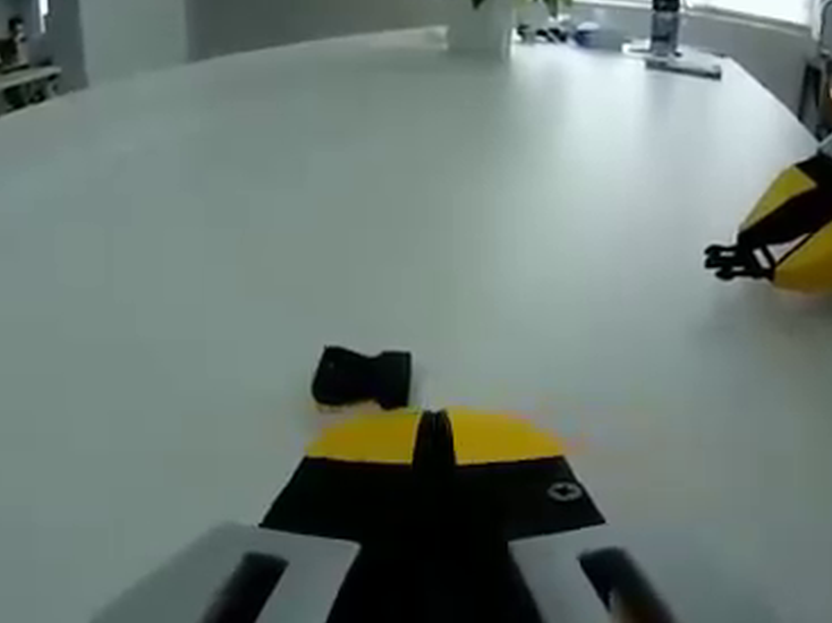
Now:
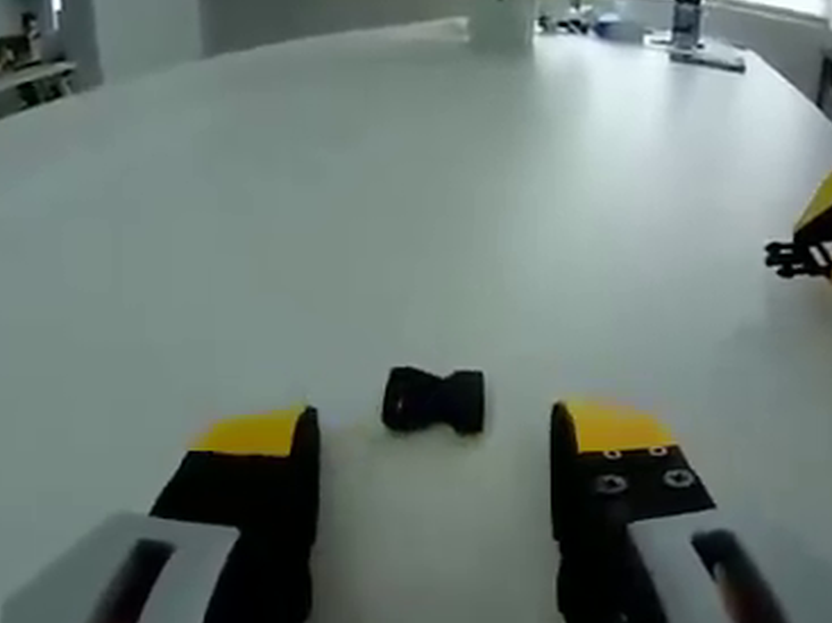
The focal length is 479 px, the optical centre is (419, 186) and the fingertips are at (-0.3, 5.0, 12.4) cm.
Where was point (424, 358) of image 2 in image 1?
[363, 341]
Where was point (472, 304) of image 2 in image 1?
[446, 306]
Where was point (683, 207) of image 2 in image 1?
[661, 213]
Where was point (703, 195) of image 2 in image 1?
[681, 202]
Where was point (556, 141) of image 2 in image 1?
[533, 149]
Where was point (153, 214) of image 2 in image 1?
[131, 209]
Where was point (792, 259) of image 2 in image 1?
[732, 261]
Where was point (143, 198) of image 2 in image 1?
[124, 194]
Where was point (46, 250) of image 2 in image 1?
[30, 242]
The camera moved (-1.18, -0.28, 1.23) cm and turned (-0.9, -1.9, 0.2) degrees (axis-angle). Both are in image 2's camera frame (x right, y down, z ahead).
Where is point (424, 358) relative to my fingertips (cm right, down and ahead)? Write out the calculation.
In image 1: (363, 341)
Lens distortion: too large to triangulate
Depth ~ 14.8 cm
Right of the camera ~ 0.2 cm
Down from the camera ~ 5.5 cm
Offset = (right, down, depth) - fingertips = (0.2, 5.5, 14.8) - (-0.3, 5.0, 12.4) = (0.5, 0.5, 2.4) cm
Between the fingers? no
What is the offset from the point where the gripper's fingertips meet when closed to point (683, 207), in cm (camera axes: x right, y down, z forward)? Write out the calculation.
In image 1: (661, 213)
Lens distortion: too large to triangulate
Depth ~ 24.0 cm
Right of the camera ~ 14.8 cm
Down from the camera ~ 1.1 cm
Offset = (right, down, depth) - fingertips = (14.8, 1.1, 24.0) - (-0.3, 5.0, 12.4) = (15.1, -3.9, 11.6) cm
Between the fingers? no
